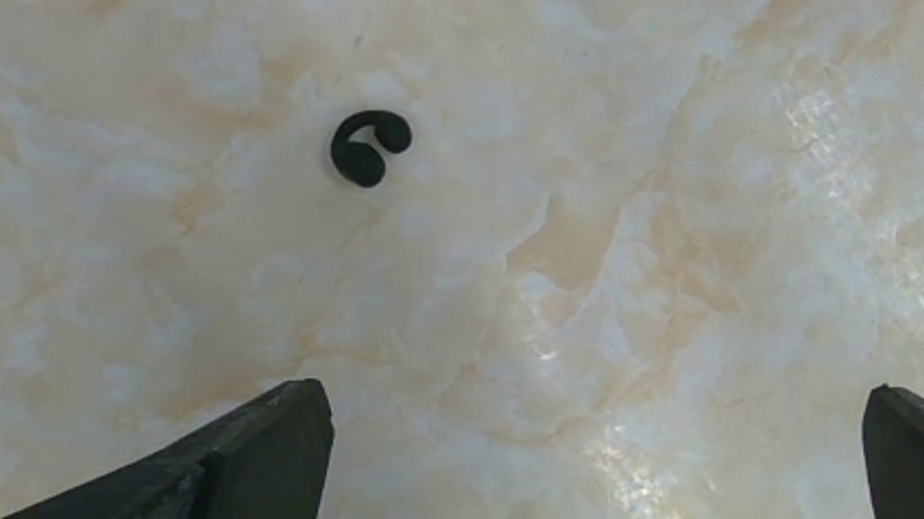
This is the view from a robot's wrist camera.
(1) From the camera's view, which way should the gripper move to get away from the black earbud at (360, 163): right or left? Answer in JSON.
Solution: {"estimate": "right"}
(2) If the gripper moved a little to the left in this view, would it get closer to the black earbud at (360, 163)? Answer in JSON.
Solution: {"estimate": "yes"}
